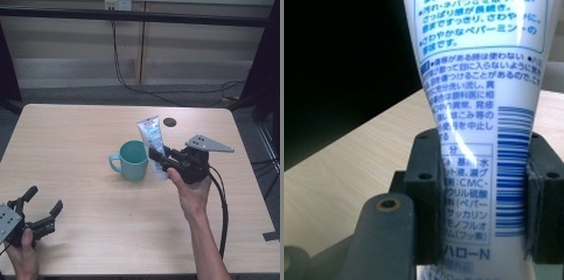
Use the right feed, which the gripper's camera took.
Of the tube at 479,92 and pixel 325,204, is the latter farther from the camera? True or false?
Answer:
true
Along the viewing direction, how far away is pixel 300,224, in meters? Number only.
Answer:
0.411
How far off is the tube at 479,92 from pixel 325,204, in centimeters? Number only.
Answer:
39.2
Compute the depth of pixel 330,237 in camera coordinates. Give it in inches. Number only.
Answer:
14.7
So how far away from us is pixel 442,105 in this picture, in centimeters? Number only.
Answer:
8.7
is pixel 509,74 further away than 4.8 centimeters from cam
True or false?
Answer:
true
